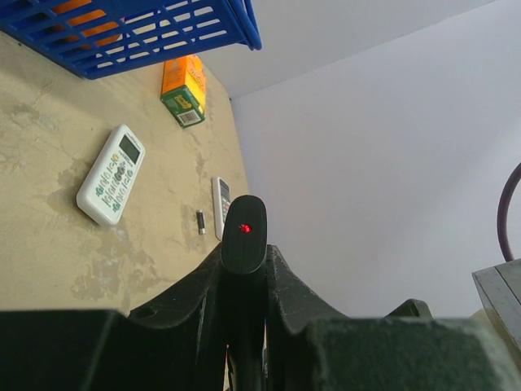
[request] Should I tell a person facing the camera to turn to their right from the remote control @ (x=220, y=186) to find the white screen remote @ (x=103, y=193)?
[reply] Yes.
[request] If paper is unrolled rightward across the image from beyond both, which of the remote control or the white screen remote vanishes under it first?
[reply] The white screen remote.
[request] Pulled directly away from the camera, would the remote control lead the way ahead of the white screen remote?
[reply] Yes.
